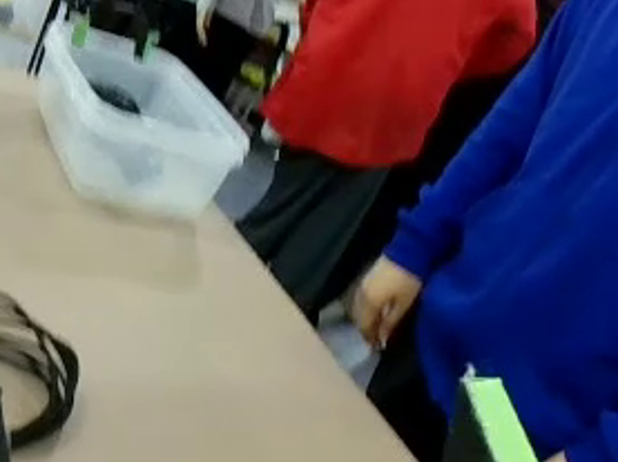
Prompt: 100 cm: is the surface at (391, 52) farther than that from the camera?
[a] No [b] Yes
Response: b

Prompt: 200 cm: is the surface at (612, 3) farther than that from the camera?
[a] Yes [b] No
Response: b

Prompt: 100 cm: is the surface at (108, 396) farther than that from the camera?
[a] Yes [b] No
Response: b

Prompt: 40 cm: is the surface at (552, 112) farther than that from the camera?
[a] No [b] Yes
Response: b

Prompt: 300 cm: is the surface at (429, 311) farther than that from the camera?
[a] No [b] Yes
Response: a

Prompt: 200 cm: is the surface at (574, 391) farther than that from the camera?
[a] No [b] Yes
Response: a

